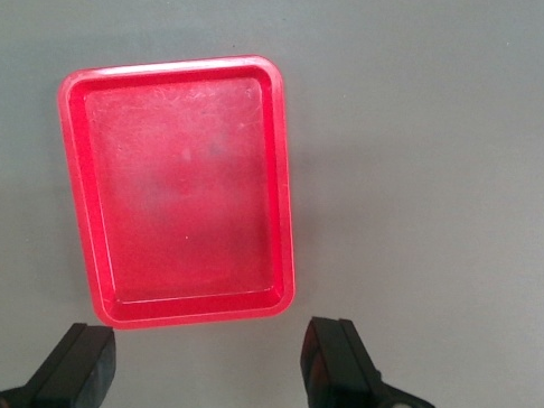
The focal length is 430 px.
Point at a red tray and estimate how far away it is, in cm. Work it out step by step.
Location: (176, 146)
Edges: (168, 63), (190, 321)
Size in the image = √((190 − 168)² + (321 − 63)²) = 259 px
Actual size ≈ 32.6 cm
Depth = focal length × actual size ÷ size in the image = 430 × 32.6 ÷ 259 = 54.1 cm
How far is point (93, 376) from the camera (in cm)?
19.2
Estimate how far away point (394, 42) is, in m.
0.53
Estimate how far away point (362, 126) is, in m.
0.55
